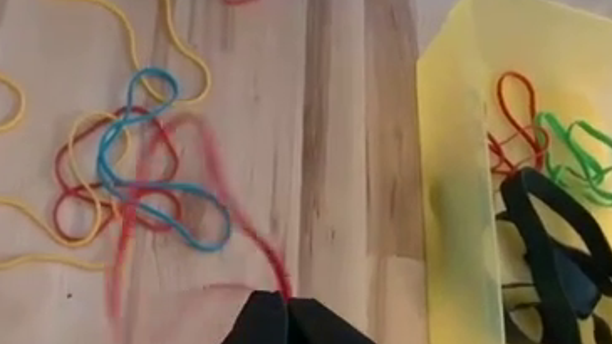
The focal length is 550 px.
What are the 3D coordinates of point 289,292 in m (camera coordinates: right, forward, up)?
(-0.010, 0.300, -0.067)

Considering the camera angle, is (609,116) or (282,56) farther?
(609,116)

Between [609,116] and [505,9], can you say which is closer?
[505,9]

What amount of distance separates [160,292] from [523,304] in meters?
0.230

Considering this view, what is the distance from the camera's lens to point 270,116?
0.338m

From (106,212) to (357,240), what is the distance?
14.7cm

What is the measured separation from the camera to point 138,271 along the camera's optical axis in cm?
27.0

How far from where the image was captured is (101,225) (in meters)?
0.270

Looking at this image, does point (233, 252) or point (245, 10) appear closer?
point (233, 252)

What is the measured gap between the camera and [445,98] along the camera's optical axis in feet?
1.169

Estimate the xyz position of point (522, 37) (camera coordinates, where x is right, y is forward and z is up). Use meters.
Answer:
(0.146, 0.401, 0.091)

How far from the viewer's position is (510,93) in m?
0.428

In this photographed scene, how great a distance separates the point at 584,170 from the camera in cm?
42.2

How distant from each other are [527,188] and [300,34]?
0.592 feet

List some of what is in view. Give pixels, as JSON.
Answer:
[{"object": "red band", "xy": [170, 213]}]

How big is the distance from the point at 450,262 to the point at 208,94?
0.562ft

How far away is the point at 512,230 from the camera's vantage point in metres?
0.378

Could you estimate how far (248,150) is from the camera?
323mm
